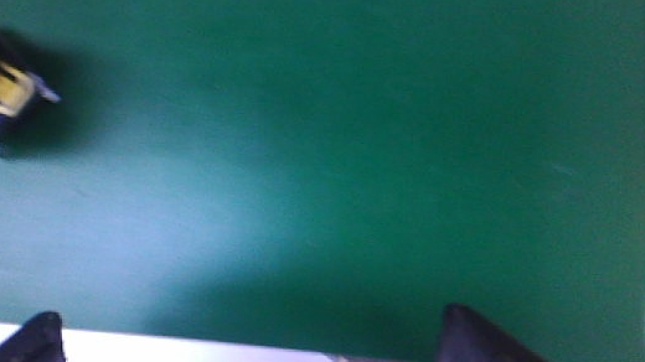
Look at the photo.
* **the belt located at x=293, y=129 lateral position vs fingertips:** Right 11mm.
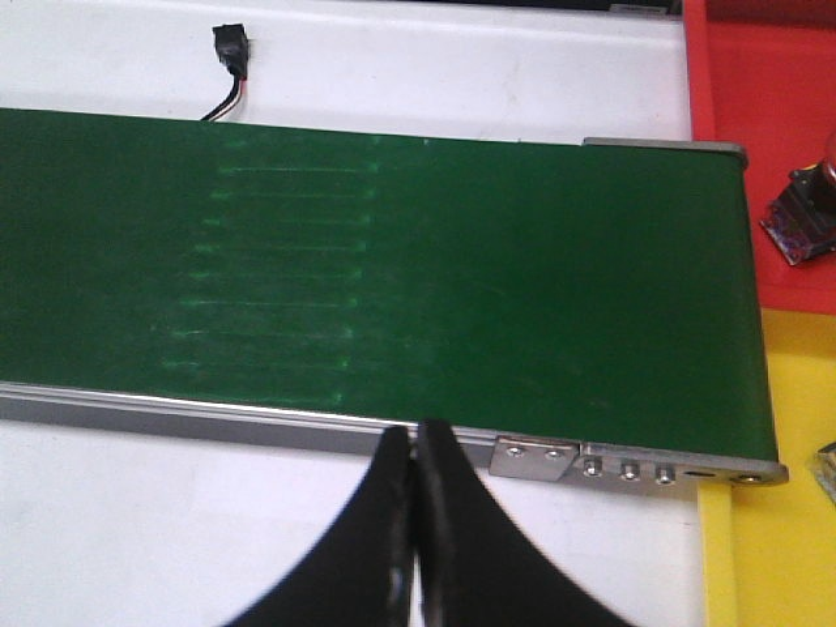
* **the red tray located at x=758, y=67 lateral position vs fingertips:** Right 220mm.
